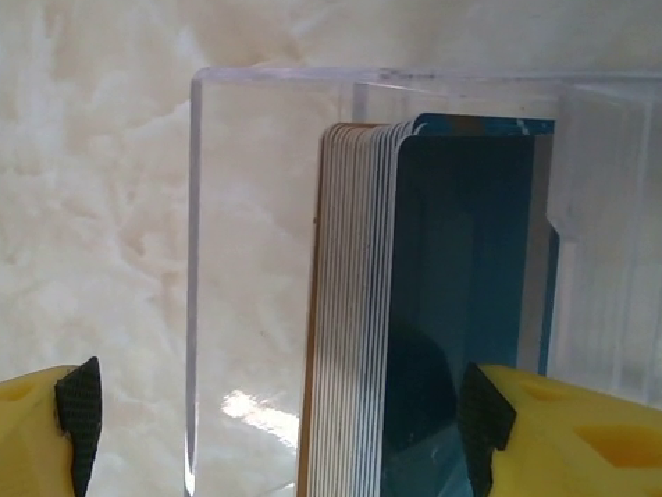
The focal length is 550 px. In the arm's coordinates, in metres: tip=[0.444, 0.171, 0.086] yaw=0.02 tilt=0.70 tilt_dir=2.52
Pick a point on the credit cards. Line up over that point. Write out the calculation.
Credit cards: pixel (346, 319)
Where the gripper would land: (419, 299)
Offset right in the picture: about 0.007 m, after correcting for the viewing angle (in raw pixels, the point is left of the landing spot)
Offset up in the picture: about 0.011 m, after correcting for the viewing angle (in raw pixels, the point is below the landing spot)
Picture right, in the arm's axes = (cos(yaw), sin(yaw)) = (cos(0.02), sin(0.02)) = (1.000, 0.020)
Picture up, in the arm's axes = (-sin(yaw), cos(yaw)) = (-0.020, 1.000)
Move = offset right * picture right + offset up * picture up = 0.007 * (1.000, 0.020) + 0.011 * (-0.020, 1.000) = (0.007, 0.011) m
Goal = tip + move = (0.444, 0.171) + (0.007, 0.011) = (0.451, 0.182) m
Distance to move = sqrt(0.007^2 + 0.011^2) = 0.013 m
Lined up to begin with (within 0.02 m)? 0.013 < 0.02, so yes
